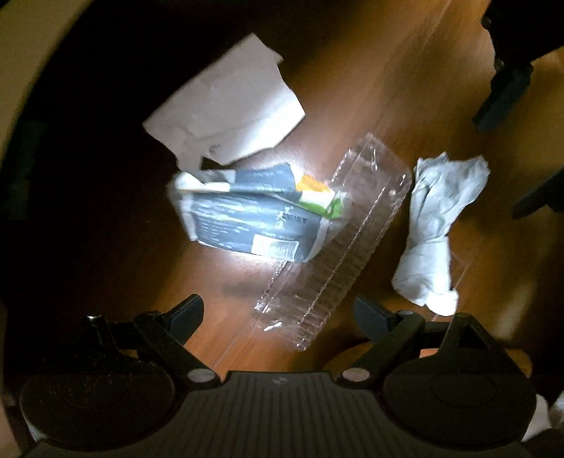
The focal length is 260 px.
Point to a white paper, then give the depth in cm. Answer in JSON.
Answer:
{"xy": [226, 106], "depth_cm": 19.7}

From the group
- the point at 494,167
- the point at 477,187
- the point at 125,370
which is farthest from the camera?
the point at 494,167

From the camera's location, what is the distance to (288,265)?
0.217 metres

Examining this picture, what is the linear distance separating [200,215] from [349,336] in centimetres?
16.2

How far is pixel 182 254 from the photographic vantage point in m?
0.225

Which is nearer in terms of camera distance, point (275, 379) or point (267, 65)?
point (275, 379)

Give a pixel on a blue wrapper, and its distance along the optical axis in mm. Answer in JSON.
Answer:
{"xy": [254, 215], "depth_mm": 171}

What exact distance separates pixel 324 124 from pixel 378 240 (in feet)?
0.352

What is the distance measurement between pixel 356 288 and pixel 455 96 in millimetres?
212

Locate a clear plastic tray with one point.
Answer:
(335, 240)

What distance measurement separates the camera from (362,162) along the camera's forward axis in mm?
206

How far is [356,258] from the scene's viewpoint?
21.2cm

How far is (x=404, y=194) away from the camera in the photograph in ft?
0.669

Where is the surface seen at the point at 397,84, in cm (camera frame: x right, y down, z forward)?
(10.8, -13.8, 19.6)

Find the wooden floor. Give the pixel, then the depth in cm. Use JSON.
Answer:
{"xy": [353, 88], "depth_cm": 20.1}

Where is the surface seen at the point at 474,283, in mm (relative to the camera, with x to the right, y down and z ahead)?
(189, 48, 203)

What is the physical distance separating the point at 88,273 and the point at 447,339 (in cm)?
31.6

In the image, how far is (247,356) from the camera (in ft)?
0.750

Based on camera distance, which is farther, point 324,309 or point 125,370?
point 324,309

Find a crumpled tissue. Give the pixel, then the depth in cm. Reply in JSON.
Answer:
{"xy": [437, 226], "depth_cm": 15.7}

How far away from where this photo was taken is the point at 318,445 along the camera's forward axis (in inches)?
1.41

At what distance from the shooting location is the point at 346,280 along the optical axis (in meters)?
0.214
